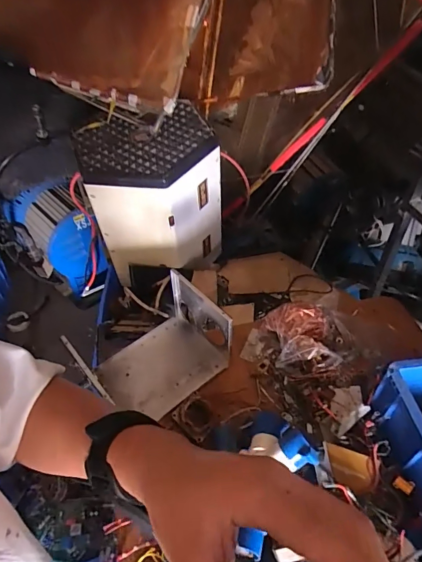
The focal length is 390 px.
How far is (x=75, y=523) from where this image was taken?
114.9 centimetres

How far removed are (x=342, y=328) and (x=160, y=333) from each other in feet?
1.537

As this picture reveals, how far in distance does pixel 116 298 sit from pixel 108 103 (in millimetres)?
799

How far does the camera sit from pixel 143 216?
129.9 centimetres

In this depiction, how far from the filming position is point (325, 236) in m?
1.741

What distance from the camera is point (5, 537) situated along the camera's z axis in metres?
0.306

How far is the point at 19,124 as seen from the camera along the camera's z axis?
1.417 metres

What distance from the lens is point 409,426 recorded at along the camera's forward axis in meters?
0.733

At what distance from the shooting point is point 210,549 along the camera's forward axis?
0.635 ft

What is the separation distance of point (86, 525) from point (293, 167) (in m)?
1.454

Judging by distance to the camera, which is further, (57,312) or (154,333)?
(57,312)

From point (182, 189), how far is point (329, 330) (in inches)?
24.42

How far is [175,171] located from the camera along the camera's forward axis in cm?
118.8

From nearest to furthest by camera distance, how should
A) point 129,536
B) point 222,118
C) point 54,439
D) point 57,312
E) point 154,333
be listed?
1. point 54,439
2. point 129,536
3. point 154,333
4. point 222,118
5. point 57,312

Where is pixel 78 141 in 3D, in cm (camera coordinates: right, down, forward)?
(-43.8, -46.1, 127.9)

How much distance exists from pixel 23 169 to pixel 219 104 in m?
0.849

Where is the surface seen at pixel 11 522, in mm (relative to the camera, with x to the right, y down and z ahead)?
(-165, 200, 317)

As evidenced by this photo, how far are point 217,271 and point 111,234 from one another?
433 mm

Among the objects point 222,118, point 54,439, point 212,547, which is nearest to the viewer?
point 212,547

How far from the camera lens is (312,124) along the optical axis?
1.506 m

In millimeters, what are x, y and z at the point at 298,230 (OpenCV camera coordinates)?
(469, -270, 2124)

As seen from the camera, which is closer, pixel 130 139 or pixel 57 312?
pixel 130 139

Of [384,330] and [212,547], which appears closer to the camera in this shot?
[212,547]
